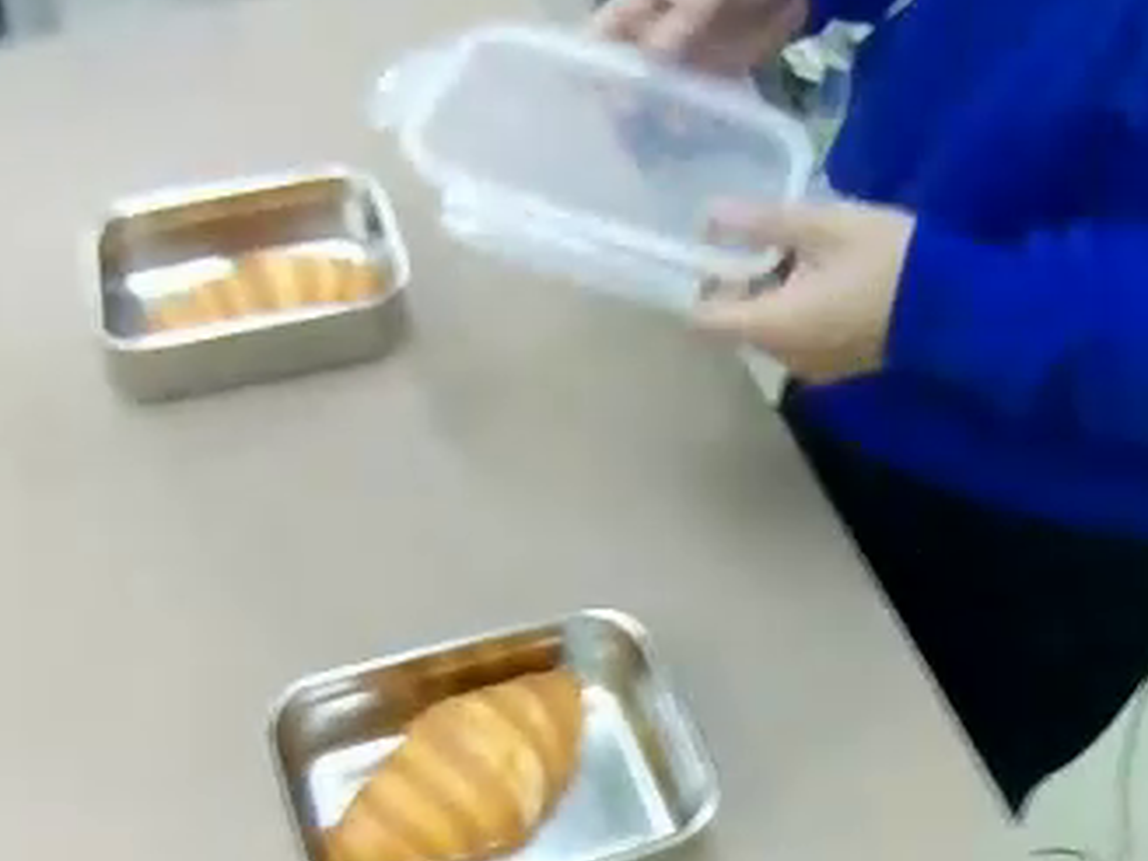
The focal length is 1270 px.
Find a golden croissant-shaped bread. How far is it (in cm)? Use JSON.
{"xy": [481, 764], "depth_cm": 55.7}
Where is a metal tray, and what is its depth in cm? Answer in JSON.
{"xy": [645, 796], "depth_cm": 60.8}
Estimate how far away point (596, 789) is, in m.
0.60
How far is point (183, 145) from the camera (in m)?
0.81
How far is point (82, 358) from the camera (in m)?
0.69
